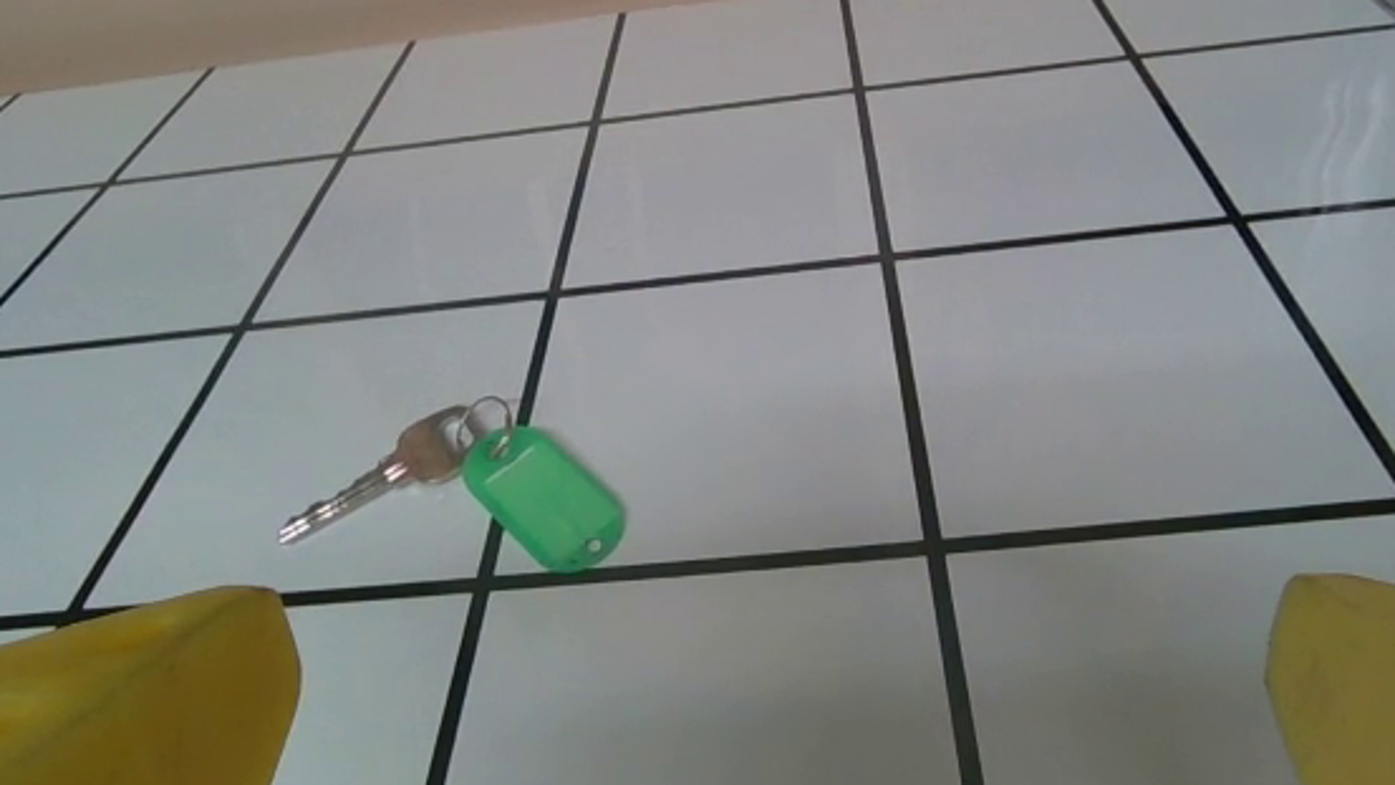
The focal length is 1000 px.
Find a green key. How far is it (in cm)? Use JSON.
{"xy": [538, 490], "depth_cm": 23.7}
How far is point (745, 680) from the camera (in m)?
0.196
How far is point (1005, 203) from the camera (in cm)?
30.5
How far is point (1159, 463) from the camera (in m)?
0.222
